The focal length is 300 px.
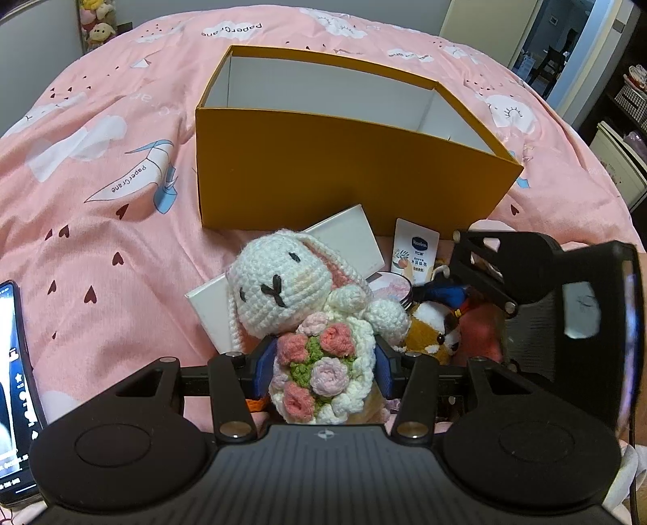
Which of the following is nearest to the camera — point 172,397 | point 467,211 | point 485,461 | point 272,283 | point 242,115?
point 485,461

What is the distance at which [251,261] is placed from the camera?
6.20 inches

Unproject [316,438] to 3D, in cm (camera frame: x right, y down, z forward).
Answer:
(-0.2, 3.7, 6.1)

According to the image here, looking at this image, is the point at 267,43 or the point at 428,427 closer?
the point at 428,427

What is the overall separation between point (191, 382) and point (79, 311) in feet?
0.44

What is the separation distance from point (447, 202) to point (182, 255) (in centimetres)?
24.7

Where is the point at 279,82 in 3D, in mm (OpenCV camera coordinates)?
(-60, -246, 335)

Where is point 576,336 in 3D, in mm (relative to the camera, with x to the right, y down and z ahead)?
(146, 38, 129)

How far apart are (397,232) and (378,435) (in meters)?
0.25

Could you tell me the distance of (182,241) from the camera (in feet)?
0.81

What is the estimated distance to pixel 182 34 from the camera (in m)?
0.54

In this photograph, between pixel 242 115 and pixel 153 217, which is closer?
pixel 242 115

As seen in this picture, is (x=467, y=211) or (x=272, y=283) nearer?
(x=272, y=283)

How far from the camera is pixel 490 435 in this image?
2.12 inches

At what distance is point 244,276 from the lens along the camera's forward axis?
0.16 meters

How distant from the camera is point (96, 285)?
16.6cm

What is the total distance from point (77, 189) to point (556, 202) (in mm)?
572

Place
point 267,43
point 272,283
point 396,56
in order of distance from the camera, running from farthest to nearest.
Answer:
point 396,56 > point 267,43 > point 272,283

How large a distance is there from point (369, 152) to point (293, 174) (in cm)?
6.0

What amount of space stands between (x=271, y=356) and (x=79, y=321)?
0.14m

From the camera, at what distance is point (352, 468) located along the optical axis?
0.05m

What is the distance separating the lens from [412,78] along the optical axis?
0.35 m

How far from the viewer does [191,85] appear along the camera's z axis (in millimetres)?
379
